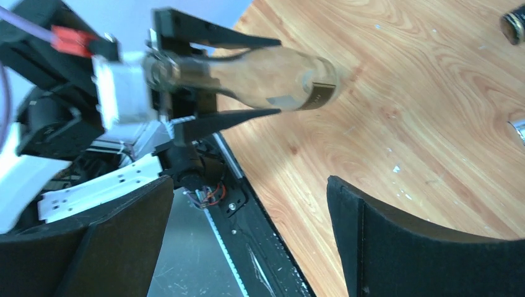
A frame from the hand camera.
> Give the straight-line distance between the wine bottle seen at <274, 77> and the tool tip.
approx. 163mm
